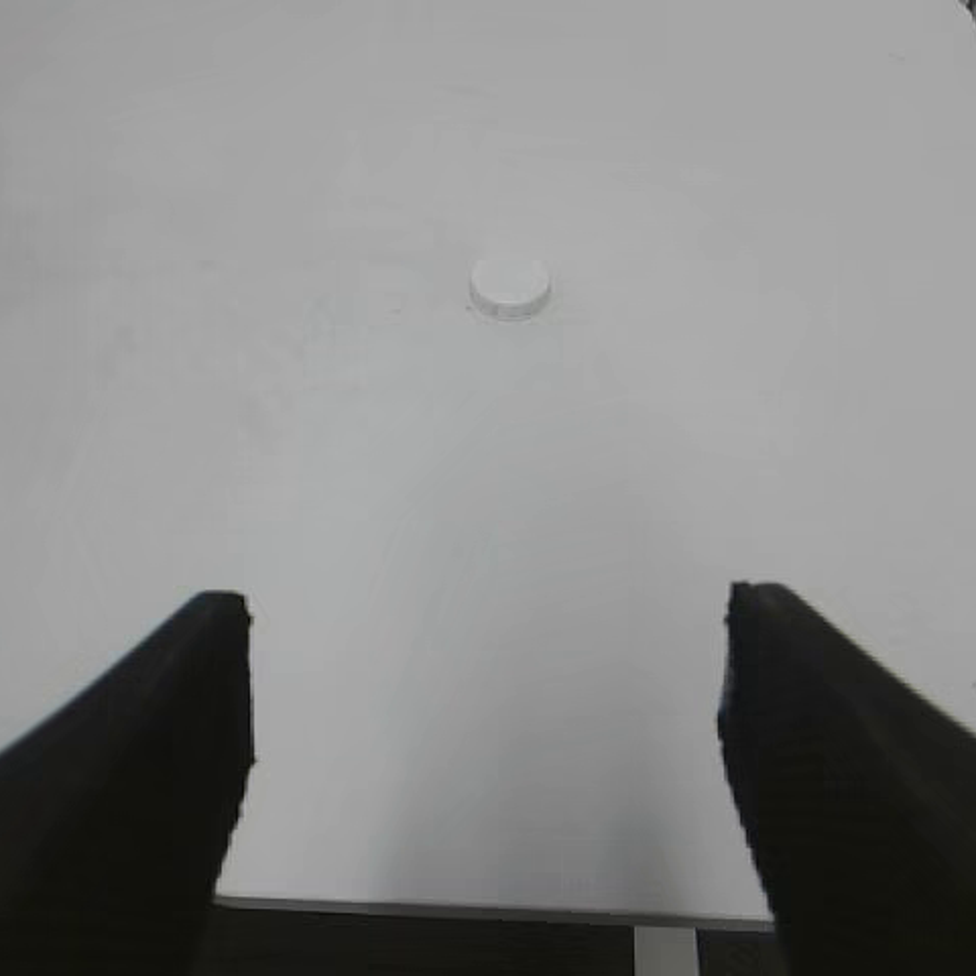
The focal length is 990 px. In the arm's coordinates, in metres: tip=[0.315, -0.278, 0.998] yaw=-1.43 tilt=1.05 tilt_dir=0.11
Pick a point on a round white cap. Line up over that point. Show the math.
Round white cap: at (509, 285)
Going straight down, the gripper lands at: (446, 962)
Error right in the image ≈ 0.026 m
Error up in the image ≈ 0.279 m
Image right, in the arm's axes = (cos(yaw), sin(yaw)) = (cos(-1.43), sin(-1.43)) = (0.140, -0.990)
Image up, in the arm's axes = (-sin(yaw), cos(yaw)) = (0.990, 0.140)
Move = error right × image right + error up × image up = 0.026 × (0.140, -0.990) + 0.279 × (0.990, 0.140) = (0.280, 0.013) m
Target = tip + move = (0.315, -0.278) + (0.280, 0.013) = (0.595, -0.265) m
Length of the move = √(0.280² + 0.013²) = 0.280 m
Lined up before moving (within 0.02 m)? 0.280 ≥ 0.02, so no
